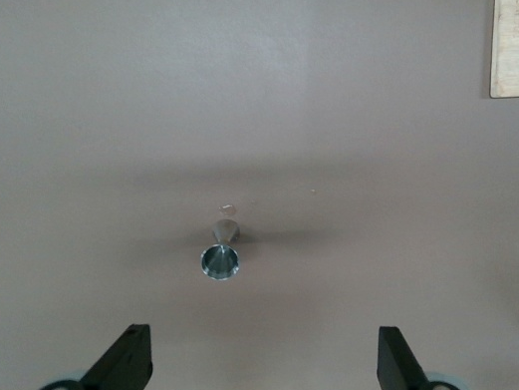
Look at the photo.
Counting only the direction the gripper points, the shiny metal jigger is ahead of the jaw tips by 336mm.
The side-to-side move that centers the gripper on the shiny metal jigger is 82mm to the left.
